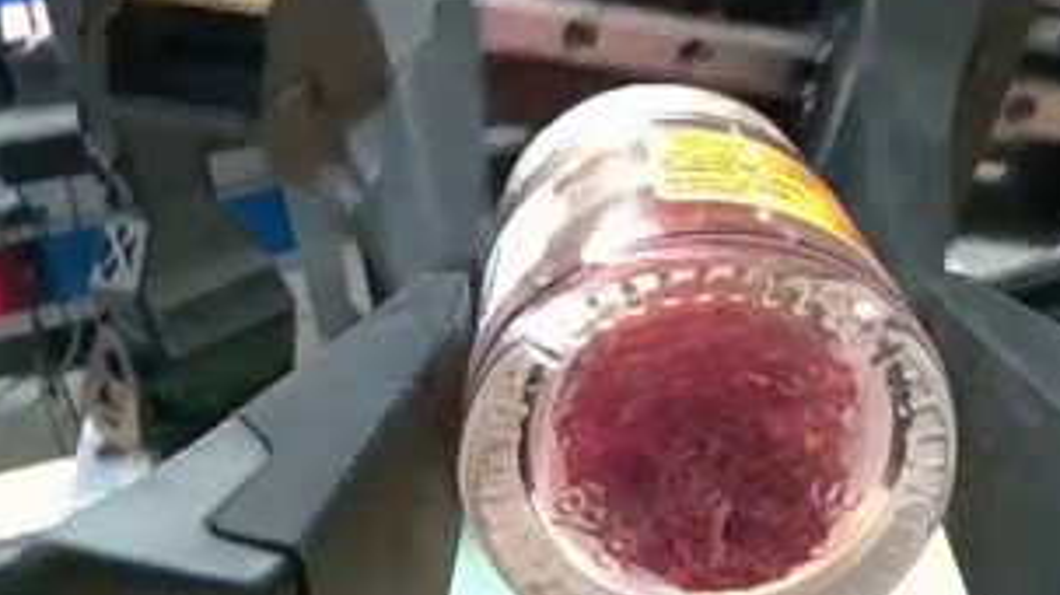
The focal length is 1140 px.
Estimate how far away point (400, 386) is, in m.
0.079
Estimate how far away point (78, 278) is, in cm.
202.8
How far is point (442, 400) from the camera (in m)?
0.084
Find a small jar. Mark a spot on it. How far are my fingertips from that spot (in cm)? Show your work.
Where the fingertips would meet: at (695, 342), depth ≈ 11.0 cm
Small jar: at (708, 400), depth ≈ 8.5 cm
Ahead = object depth − fingertip depth = 8.5 − 11.0 = -2.5 cm
Right of the fingertips ≈ -0.1 cm
Down from the fingertips ≈ 0.0 cm
Straight-line distance = √(ahead² + right² + down²) = √((-2.5)² + (-0.1)² + 0.0²) = 2.5 cm
